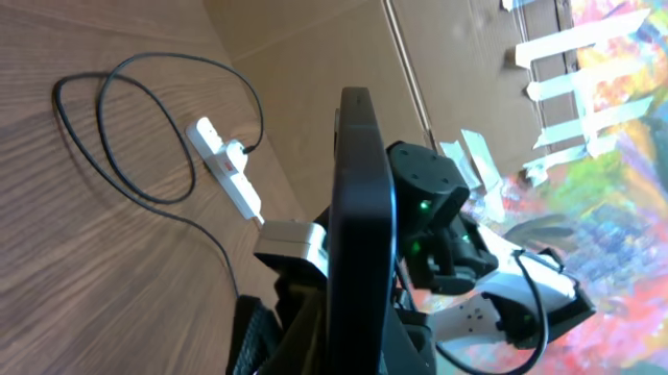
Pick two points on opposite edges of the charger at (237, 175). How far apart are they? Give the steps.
Real size ≈ 20.5 cm
Edges: (200, 119), (260, 208)
Size in pixels = √((260 − 200)² + (208 − 119)²) = 107 px
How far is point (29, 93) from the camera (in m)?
0.321
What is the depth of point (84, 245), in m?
0.318
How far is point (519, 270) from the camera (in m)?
0.383
